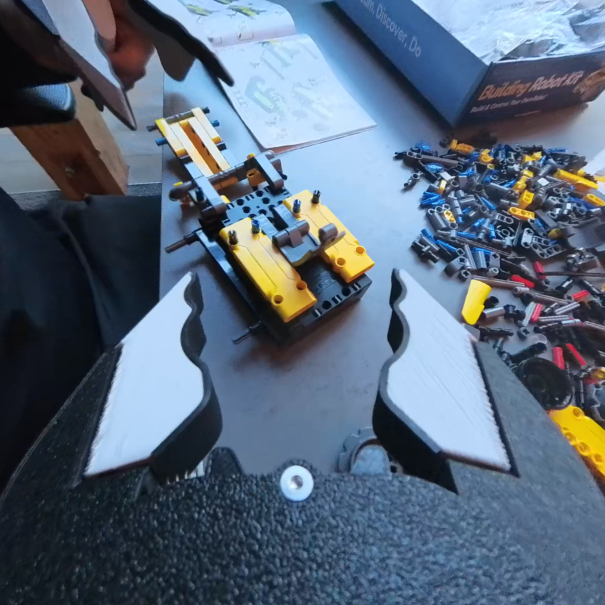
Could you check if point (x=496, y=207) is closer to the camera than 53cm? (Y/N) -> Y
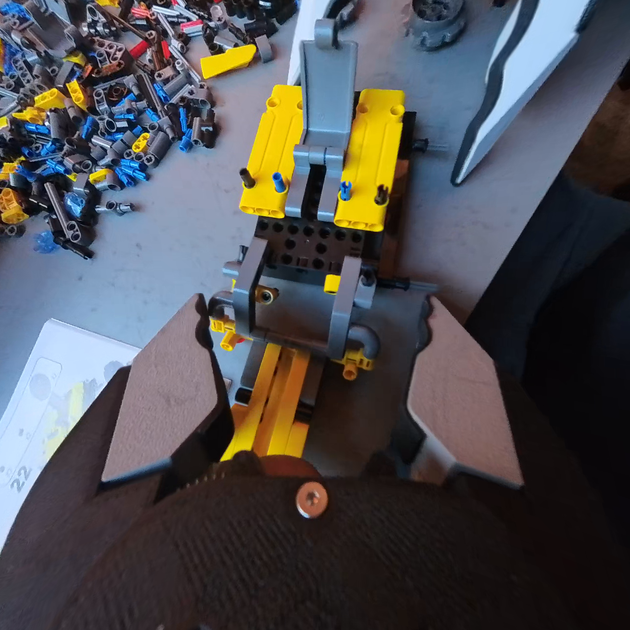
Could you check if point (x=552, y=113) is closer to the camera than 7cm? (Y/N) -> N
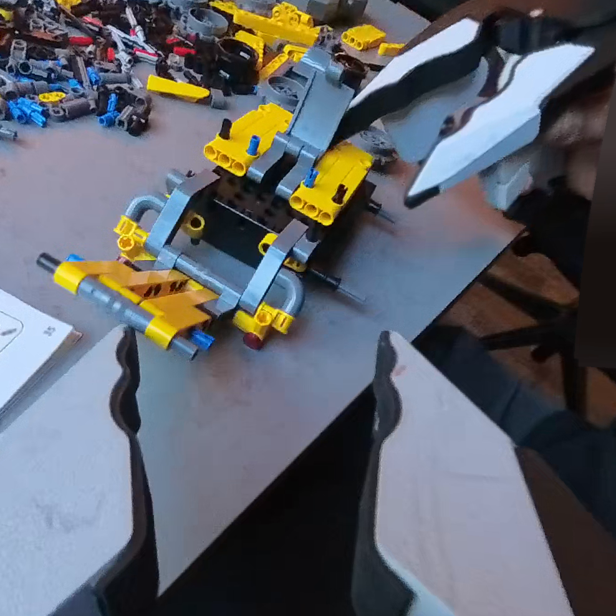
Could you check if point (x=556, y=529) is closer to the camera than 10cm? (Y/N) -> Y
